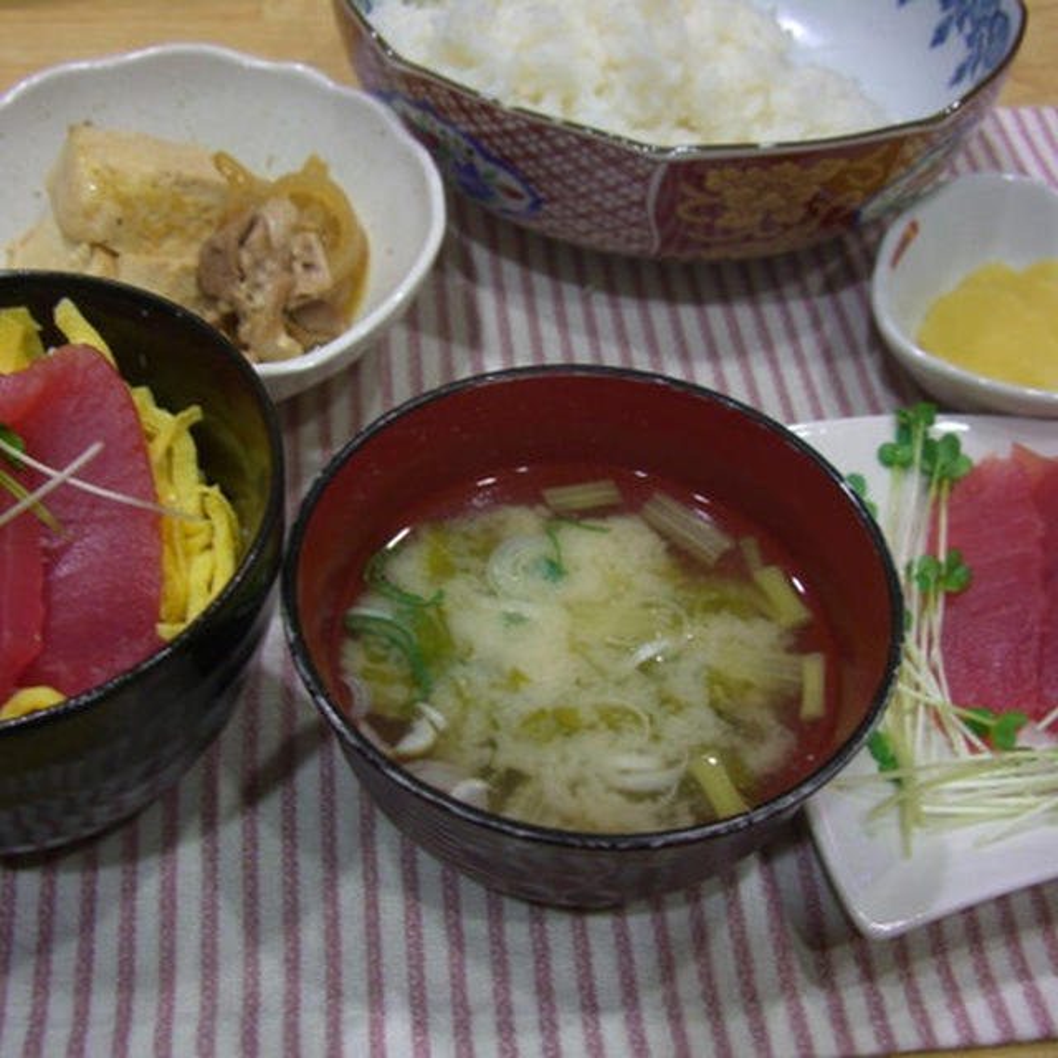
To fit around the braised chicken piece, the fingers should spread 3.3 cm.
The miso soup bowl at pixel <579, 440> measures 11.4 cm across.
